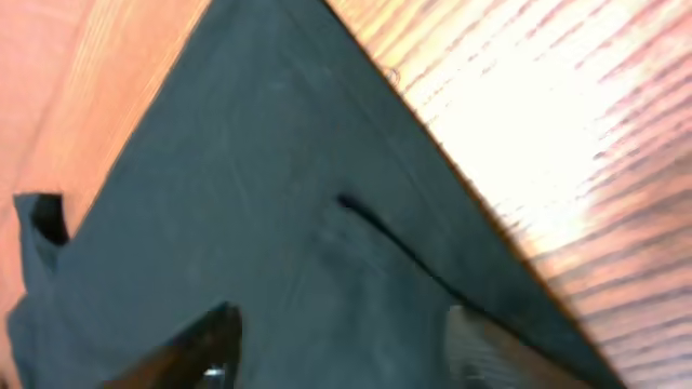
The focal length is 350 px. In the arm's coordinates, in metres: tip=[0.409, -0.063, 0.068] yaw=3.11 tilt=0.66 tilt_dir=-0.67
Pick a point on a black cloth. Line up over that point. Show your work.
Black cloth: pixel (270, 216)
Spot straight below the gripper: (431, 262)
Gap right in the image ~ -0.101 m
Gap up in the image ~ 0.014 m
Image right, in the arm's axes = (cos(yaw), sin(yaw)) = (cos(3.11), sin(3.11)) = (-1.000, 0.032)
Image up, in the arm's axes = (-sin(yaw), cos(yaw)) = (-0.032, -1.000)
Move = gap right * image right + gap up * image up = -0.101 * (-1.000, 0.032) + 0.014 * (-0.032, -1.000) = (0.101, -0.017) m
New position = tip + move = (0.409, -0.063) + (0.101, -0.017) = (0.510, -0.080) m
Length of the move = sqrt(0.101**2 + (-0.017)**2) = 0.102 m
Lined up before moving (within 0.02 m)? 0.102 >= 0.02, so no
